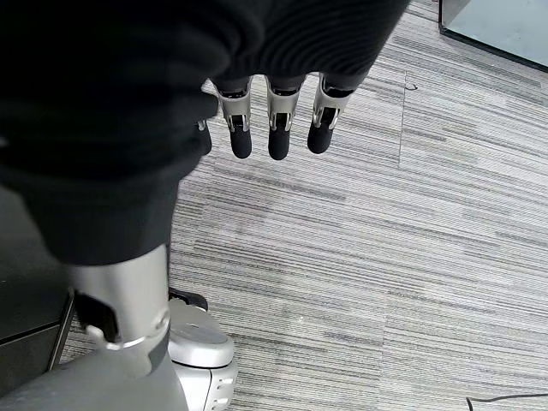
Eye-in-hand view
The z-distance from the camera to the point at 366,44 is 8.4 cm.
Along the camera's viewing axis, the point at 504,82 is 79.4 cm out.
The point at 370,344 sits 58.1 cm from the camera.
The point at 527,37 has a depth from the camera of 76.8 cm.
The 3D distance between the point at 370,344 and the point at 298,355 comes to 16.0 cm.
